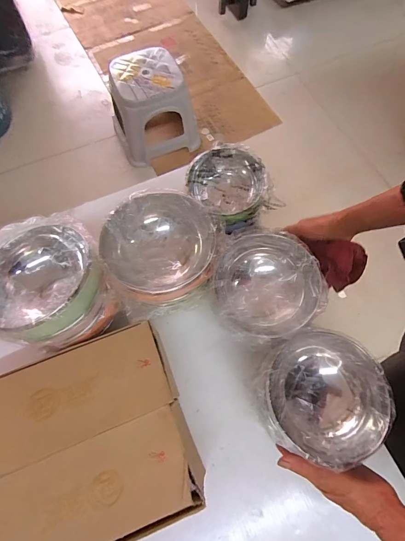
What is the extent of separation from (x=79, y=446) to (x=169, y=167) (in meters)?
1.19

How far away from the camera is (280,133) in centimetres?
141.2

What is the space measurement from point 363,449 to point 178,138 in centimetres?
123.1

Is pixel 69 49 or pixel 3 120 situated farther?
pixel 69 49

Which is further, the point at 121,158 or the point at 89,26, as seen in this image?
the point at 89,26

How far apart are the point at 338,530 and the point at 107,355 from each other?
0.44 m

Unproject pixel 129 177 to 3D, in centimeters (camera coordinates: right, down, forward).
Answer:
(-31.6, -40.4, 132.4)

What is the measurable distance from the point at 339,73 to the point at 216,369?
160.4cm

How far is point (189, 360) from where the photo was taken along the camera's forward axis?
55.2cm

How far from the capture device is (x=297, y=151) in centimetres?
140.1

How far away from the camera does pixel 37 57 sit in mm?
1561

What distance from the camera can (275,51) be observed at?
6.143 feet

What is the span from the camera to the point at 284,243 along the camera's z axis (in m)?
0.46

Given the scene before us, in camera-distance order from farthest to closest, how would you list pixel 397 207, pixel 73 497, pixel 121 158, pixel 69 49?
pixel 69 49, pixel 121 158, pixel 397 207, pixel 73 497

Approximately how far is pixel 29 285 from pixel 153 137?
3.184 feet

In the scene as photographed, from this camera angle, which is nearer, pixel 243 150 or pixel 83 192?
pixel 243 150

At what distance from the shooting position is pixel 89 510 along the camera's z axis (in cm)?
36.8

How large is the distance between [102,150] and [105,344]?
1.11 metres

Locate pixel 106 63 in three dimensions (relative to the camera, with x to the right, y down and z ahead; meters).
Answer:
(-0.486, -1.047, 1.548)

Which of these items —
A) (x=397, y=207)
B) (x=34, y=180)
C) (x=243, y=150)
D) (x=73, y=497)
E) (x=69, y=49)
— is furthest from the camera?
(x=69, y=49)

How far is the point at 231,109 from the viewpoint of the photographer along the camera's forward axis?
4.750 ft

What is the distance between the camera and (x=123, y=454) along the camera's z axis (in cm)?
39.2

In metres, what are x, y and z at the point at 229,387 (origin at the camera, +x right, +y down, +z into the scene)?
(0.047, 0.206, 0.537)
